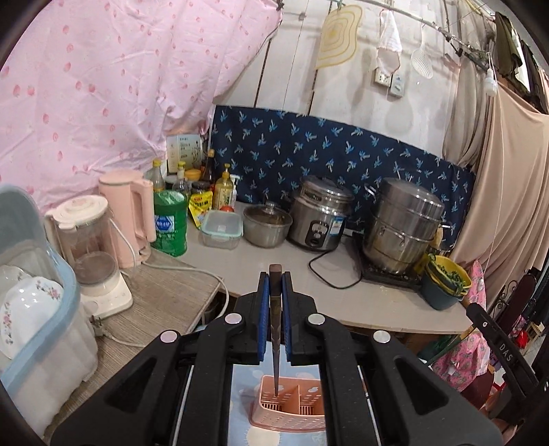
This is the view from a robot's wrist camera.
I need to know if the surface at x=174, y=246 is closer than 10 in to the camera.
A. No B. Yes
A
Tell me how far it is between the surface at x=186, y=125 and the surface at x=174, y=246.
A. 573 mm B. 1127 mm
A
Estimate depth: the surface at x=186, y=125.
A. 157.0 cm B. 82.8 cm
B
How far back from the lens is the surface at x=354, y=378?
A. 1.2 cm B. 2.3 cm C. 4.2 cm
C
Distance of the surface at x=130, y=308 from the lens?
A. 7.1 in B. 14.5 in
B
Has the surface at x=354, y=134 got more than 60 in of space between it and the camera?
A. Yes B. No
B
